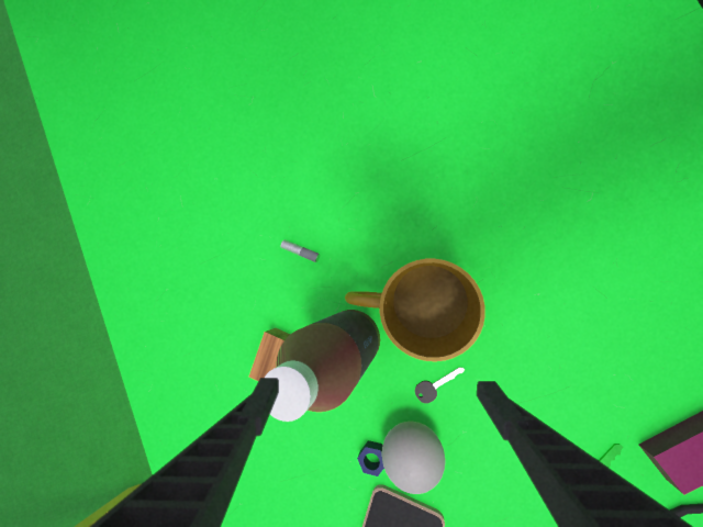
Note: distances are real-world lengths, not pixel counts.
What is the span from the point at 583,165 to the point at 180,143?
1.453 ft

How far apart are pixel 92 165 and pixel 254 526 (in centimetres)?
49.3

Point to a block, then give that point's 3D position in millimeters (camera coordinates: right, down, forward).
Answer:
(679, 453), at (260, 151, 253)

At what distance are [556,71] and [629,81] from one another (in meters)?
0.06

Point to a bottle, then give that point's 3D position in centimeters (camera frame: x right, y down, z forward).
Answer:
(323, 363), at (-1.8, 6.3, 20.1)

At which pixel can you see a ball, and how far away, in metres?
[413,457], 0.267 metres

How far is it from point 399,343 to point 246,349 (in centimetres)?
20.0

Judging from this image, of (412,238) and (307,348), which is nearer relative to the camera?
(307,348)

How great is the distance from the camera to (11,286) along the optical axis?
140.8 cm

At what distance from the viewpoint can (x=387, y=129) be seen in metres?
0.34

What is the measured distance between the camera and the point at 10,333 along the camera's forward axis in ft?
4.59

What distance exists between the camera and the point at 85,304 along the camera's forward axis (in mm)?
1309

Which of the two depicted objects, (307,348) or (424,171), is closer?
(307,348)

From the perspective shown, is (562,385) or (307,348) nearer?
(307,348)

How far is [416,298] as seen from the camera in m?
0.32

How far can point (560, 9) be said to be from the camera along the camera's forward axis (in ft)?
1.00

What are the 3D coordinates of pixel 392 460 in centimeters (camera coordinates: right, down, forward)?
(3.5, 16.9, 27.4)

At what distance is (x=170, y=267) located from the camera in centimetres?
39.4

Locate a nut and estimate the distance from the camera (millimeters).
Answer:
(367, 462), 323 millimeters

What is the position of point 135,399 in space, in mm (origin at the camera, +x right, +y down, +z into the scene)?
(-269, 169, 398)

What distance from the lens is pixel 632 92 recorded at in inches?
11.32

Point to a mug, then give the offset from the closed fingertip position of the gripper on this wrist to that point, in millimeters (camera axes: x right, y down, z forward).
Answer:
(428,309), offset (65, -10, 173)

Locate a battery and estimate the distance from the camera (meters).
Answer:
(300, 250), 0.344 meters
